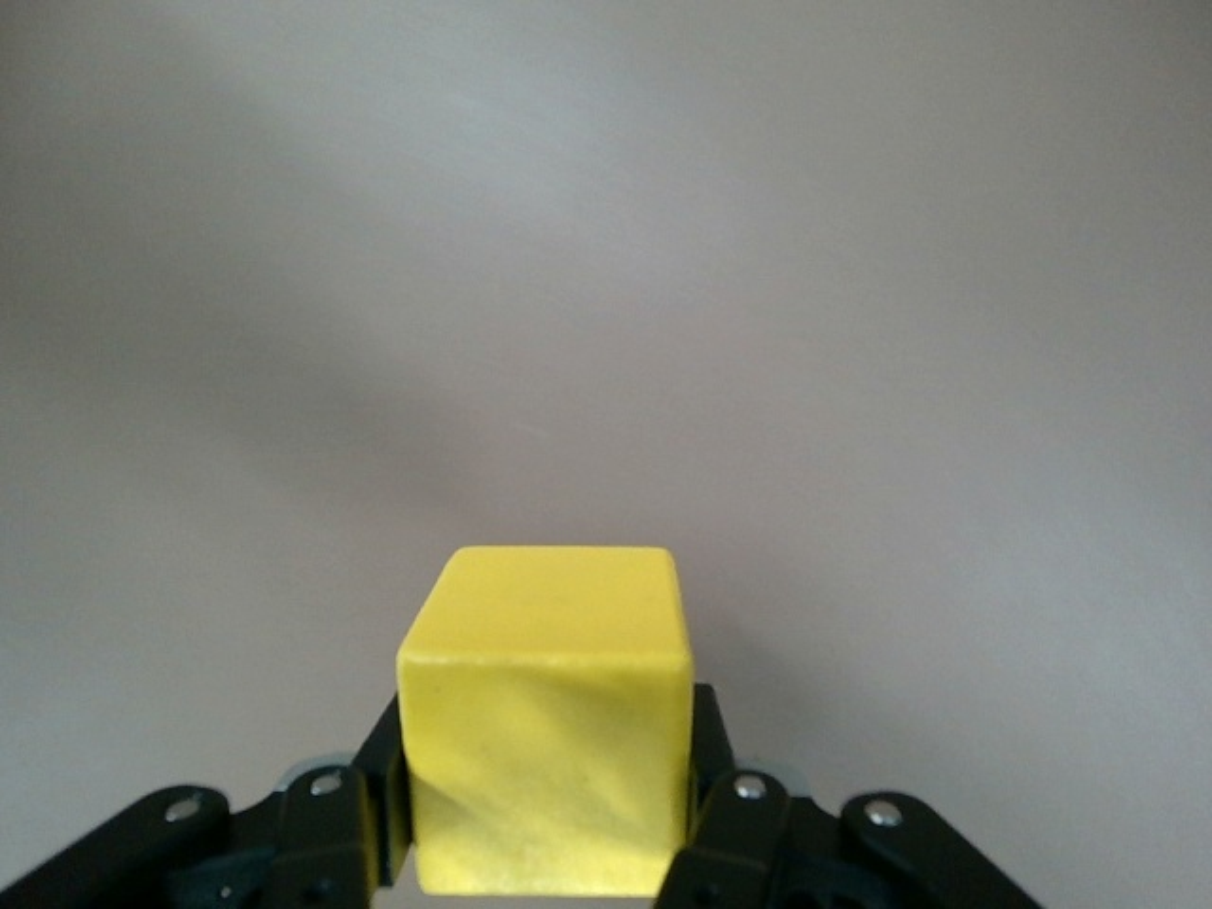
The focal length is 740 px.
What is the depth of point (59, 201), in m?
0.297
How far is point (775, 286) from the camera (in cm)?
28.4
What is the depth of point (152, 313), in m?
0.300
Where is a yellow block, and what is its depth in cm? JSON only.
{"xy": [544, 663], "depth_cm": 12.1}
